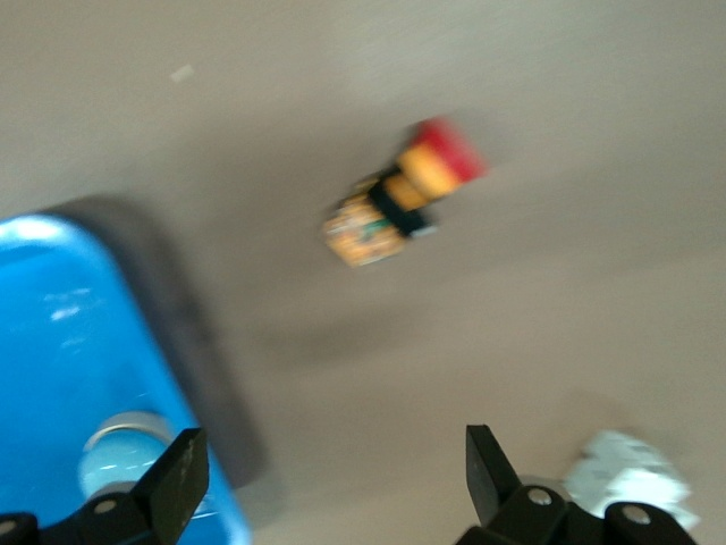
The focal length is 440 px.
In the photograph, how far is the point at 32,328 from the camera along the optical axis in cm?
26.2

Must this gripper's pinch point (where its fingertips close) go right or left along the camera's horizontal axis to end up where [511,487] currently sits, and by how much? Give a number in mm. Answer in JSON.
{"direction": "right", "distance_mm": 48}

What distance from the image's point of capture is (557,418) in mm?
296

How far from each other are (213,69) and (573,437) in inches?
12.53

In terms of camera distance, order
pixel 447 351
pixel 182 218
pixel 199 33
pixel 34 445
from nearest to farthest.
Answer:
1. pixel 199 33
2. pixel 182 218
3. pixel 447 351
4. pixel 34 445

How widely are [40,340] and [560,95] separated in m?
0.328

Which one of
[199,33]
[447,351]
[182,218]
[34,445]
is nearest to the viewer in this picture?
[199,33]

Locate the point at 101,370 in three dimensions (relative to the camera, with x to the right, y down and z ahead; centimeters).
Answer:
(-16.7, 6.1, 27.4)

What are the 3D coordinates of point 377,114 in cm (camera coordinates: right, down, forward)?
(0.6, -8.1, 22.3)

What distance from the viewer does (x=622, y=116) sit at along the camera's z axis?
22.5cm

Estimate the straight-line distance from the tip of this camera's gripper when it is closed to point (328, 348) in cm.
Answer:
11.1

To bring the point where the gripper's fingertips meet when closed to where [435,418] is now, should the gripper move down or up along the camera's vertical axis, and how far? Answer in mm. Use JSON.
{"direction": "down", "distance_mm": 37}

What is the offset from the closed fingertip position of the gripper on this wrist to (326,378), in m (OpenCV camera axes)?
(-0.015, 0.007, 0.118)

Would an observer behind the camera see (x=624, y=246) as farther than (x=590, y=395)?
No

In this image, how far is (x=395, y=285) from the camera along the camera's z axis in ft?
0.847

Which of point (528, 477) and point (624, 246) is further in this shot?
point (528, 477)

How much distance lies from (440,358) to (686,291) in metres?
0.153

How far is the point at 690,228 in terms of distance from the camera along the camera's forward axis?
0.248 meters

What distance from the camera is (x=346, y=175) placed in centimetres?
23.4

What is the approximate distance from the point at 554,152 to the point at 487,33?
0.228 feet

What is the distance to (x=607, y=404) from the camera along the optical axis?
0.959ft

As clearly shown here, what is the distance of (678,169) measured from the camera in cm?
23.5

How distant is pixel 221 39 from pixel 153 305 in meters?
0.153

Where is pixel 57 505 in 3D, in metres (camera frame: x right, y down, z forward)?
(-0.225, 0.169, 0.317)

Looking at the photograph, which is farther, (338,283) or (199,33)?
(338,283)

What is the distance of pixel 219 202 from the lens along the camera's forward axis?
0.239 metres
